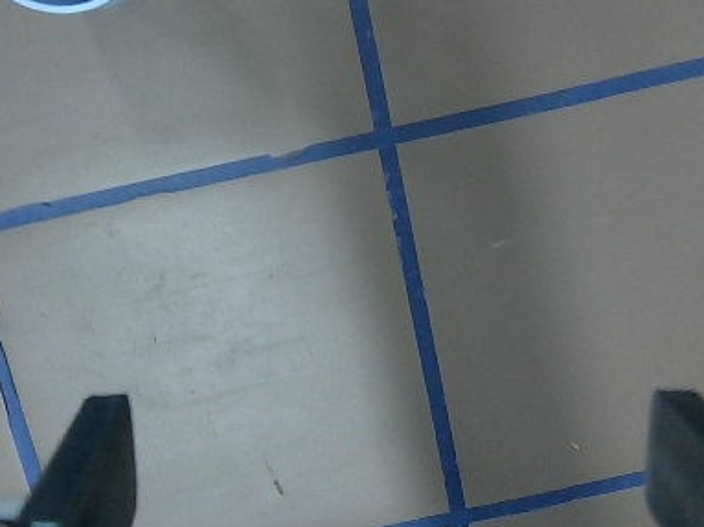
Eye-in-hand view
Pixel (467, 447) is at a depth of 51.5 centimetres.
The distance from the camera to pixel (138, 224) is 46.6 centimetres.
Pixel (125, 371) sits 48.9 centimetres from the camera.
